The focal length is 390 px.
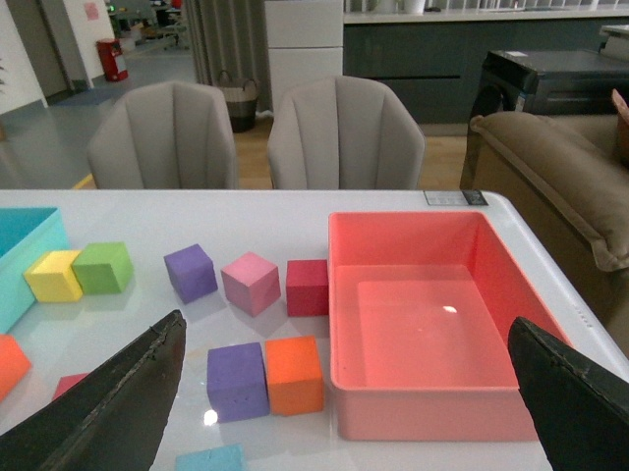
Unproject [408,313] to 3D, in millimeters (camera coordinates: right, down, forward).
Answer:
(138, 109, 576)

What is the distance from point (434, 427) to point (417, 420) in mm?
23

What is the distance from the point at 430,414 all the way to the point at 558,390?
33.7 centimetres

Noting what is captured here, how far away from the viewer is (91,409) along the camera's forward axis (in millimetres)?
66

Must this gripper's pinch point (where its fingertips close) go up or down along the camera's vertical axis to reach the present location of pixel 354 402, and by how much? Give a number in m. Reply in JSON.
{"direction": "down", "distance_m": 0.134}

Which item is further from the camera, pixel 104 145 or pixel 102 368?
pixel 104 145

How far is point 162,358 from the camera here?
8.5 cm

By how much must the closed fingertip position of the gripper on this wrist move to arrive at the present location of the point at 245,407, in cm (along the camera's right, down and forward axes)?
(-8.5, 16.3, 33.1)

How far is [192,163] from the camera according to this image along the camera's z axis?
4.027 ft

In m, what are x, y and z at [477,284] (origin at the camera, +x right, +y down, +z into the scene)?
(0.257, 0.070, 0.618)

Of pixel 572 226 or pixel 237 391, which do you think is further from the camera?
pixel 572 226

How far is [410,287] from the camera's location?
0.622 metres

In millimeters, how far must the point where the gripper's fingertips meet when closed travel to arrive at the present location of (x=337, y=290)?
525

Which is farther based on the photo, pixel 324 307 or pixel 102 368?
pixel 324 307

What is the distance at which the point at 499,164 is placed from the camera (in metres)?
1.539

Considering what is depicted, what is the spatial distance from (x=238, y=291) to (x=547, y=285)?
19.36 inches

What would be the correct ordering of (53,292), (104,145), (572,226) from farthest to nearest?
1. (104,145)
2. (572,226)
3. (53,292)

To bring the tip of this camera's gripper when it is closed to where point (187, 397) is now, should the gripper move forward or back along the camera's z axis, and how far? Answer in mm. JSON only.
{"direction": "forward", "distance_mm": 370}

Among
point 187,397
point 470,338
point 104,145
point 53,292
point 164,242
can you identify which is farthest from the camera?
point 104,145

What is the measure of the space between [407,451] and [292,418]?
130mm

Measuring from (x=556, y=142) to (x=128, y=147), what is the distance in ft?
4.465

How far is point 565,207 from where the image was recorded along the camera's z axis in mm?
1064

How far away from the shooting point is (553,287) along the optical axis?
0.623 meters

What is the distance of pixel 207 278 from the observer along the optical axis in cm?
60.7

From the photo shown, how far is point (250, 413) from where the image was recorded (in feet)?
1.442

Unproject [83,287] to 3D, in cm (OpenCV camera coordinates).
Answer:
(-37.0, 7.7, 62.0)

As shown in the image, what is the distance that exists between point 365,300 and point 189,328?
10.39 inches
